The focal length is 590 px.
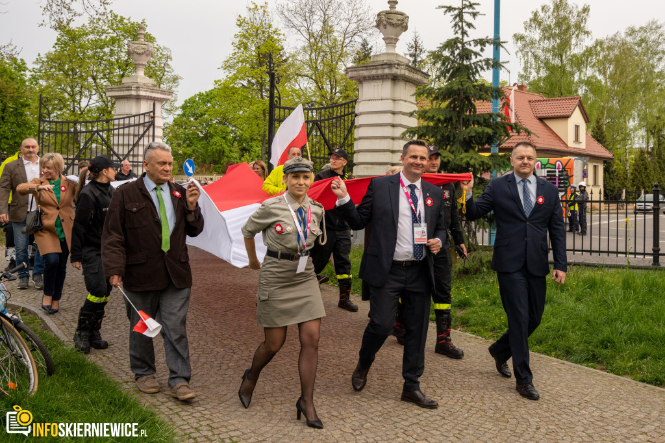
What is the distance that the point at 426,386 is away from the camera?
5.34 meters

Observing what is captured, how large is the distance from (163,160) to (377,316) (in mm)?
2260

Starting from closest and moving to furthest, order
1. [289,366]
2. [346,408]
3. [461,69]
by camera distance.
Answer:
[346,408], [289,366], [461,69]

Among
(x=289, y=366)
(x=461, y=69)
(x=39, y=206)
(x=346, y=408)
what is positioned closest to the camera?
(x=346, y=408)

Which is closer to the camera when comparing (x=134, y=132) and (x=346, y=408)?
(x=346, y=408)

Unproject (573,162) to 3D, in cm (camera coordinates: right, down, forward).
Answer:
(1388, -343, 3400)

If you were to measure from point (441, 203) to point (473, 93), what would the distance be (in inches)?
207

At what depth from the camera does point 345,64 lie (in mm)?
30844

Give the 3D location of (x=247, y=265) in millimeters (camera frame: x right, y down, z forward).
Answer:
(-891, 464, 6152)

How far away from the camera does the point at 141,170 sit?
17812 millimetres

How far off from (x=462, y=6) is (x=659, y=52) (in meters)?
50.8

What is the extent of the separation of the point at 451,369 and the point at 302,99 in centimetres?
2633

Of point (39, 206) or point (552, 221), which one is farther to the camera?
point (39, 206)

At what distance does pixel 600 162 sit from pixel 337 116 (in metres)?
43.4

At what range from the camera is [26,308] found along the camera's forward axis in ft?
26.4

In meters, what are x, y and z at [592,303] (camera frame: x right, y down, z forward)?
(3.33, 1.05, 7.55)

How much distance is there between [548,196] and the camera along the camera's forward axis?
5.42 meters

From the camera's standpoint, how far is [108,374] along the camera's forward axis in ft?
17.9

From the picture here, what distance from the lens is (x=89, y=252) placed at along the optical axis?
645cm

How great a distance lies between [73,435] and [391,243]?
2757 millimetres

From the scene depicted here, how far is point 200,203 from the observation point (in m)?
7.40

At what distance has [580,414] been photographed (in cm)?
480

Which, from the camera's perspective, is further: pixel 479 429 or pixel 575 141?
pixel 575 141
